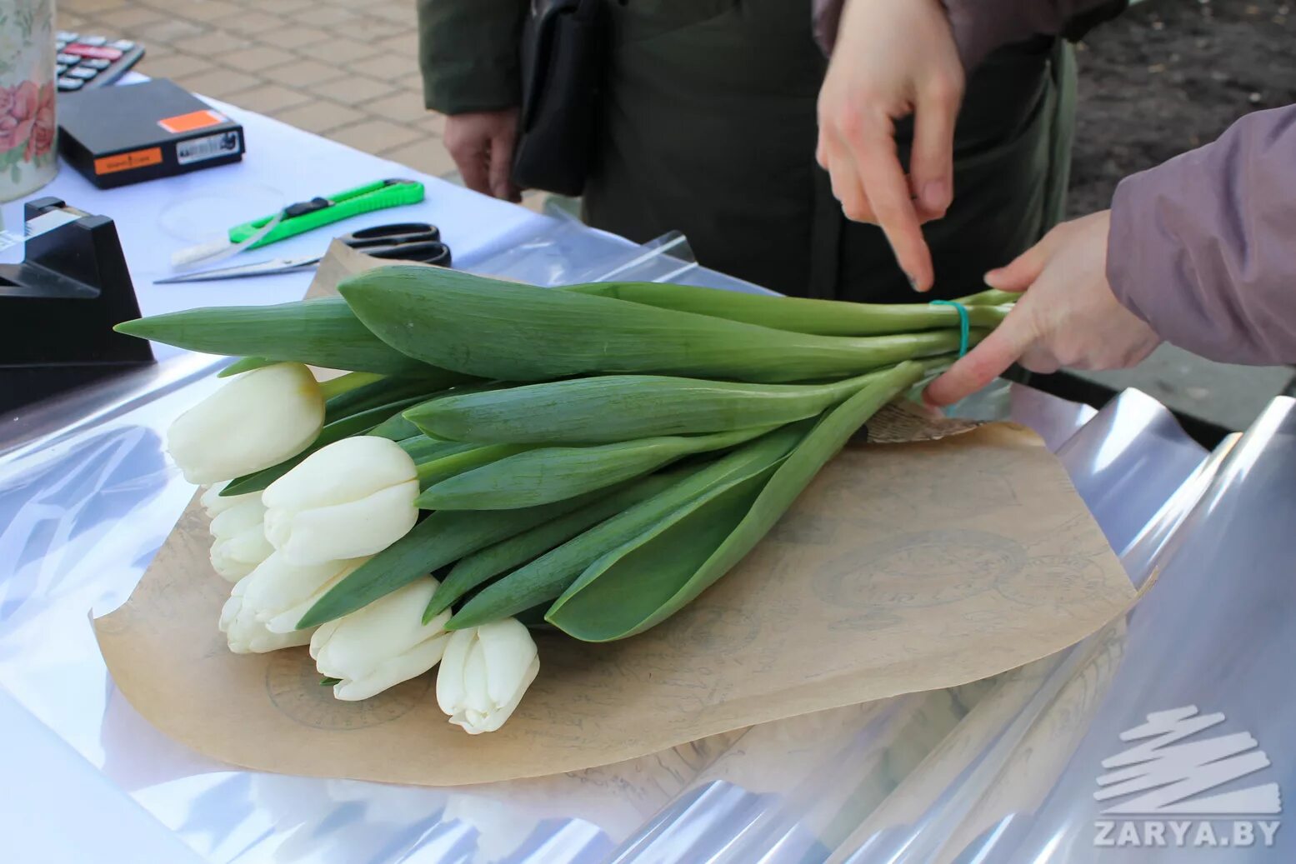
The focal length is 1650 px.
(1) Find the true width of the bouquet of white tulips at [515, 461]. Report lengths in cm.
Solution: 20.6 cm
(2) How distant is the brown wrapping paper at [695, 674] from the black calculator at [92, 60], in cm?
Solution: 86.5 cm
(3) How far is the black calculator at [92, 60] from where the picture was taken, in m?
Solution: 1.377 m
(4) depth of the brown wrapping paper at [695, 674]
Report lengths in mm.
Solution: 802 mm
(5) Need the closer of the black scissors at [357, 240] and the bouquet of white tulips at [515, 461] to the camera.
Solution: The bouquet of white tulips
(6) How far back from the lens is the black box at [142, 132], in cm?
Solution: 121.9 cm
